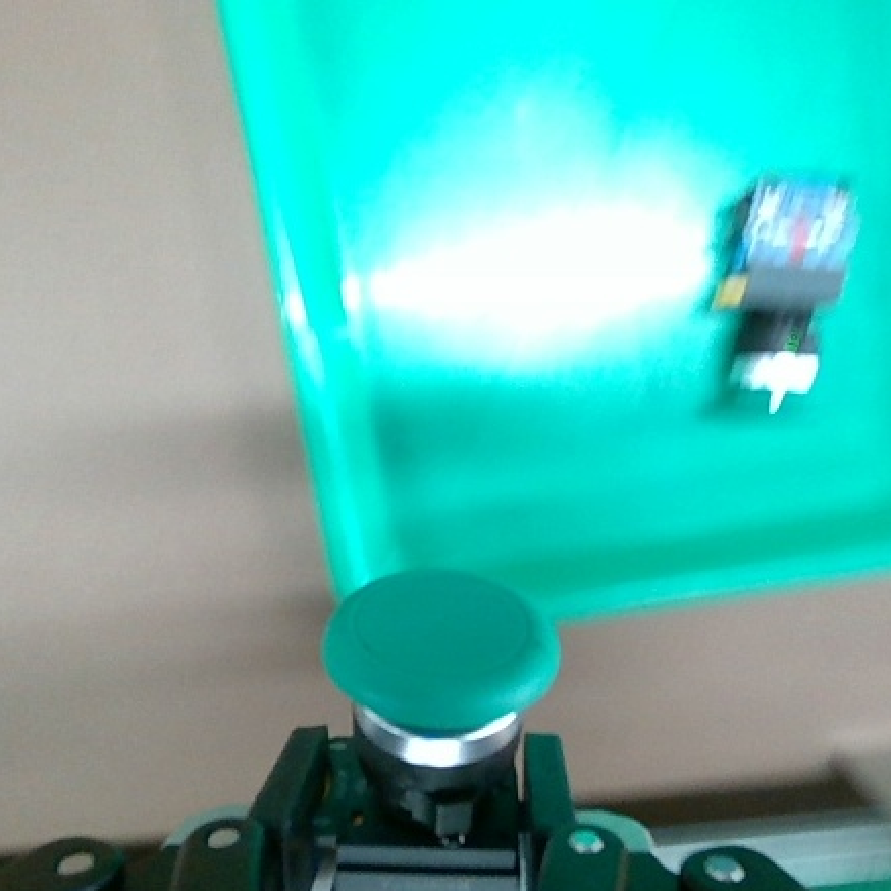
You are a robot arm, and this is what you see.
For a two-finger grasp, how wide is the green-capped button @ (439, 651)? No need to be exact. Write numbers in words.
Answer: four centimetres
